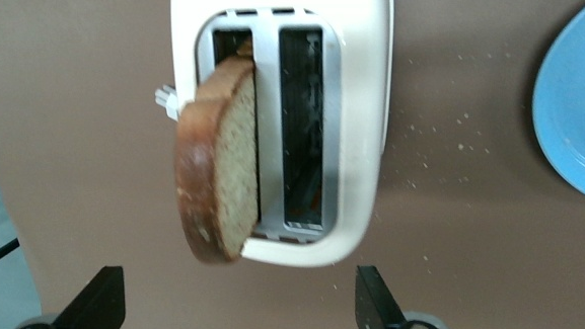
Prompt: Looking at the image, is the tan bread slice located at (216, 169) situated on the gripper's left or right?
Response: Left.

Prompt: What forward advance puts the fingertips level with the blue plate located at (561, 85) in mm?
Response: About 158 mm.

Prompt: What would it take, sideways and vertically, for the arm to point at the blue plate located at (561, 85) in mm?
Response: Right by 248 mm, then up by 81 mm.

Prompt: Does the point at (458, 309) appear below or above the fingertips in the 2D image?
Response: Below.

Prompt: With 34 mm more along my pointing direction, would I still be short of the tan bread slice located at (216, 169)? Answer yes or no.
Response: No.

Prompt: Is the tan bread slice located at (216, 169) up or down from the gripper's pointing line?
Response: Up.

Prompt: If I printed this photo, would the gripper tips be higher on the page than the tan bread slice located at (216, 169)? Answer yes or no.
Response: No.

